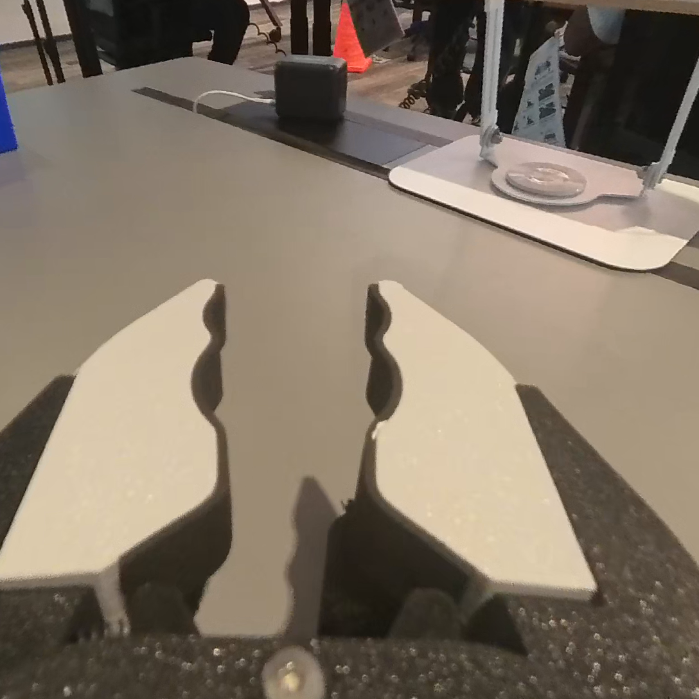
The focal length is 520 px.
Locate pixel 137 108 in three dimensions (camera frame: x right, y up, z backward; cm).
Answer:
(-27.0, 30.6, -61.0)

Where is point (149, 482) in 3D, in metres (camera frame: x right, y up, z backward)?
(-0.029, -0.018, -0.072)

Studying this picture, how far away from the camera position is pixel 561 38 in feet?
4.862

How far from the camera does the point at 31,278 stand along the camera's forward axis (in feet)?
1.075

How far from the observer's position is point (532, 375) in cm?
28.2

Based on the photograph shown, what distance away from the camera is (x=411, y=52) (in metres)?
3.965

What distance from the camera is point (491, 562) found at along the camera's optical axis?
0.068 meters

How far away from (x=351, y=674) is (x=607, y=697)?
0.026 meters

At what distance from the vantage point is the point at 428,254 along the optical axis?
1.210 ft

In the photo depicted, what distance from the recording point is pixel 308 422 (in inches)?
9.84

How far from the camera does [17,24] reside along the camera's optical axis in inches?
161.45

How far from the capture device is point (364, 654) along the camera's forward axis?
5.4cm

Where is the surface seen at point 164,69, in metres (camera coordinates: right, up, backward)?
(-0.288, 0.434, -0.747)
